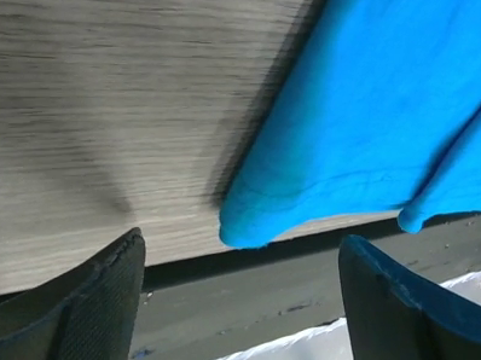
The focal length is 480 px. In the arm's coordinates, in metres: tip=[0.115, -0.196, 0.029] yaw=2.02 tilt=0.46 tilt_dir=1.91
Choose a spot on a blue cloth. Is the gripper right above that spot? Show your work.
Blue cloth: at (470, 40)
Spot straight below the gripper: (231, 212)
Offset right in the picture ≈ 0.085 m
Offset up in the picture ≈ 0.039 m
Picture right, in the arm's axes = (cos(yaw), sin(yaw)) = (cos(2.02), sin(2.02)) = (-0.434, 0.901)
Picture up, in the arm's axes = (-sin(yaw), cos(yaw)) = (-0.901, -0.434)
Move = offset right × picture right + offset up × picture up = 0.085 × (-0.434, 0.901) + 0.039 × (-0.901, -0.434) = (-0.072, 0.060) m
Target = tip + move = (0.115, -0.196) + (-0.072, 0.060) = (0.043, -0.136) m
Distance to move = √((-0.072)² + 0.060²) = 0.094 m
Lined up (within 0.02 m)? 0.094 ≥ 0.02, so no
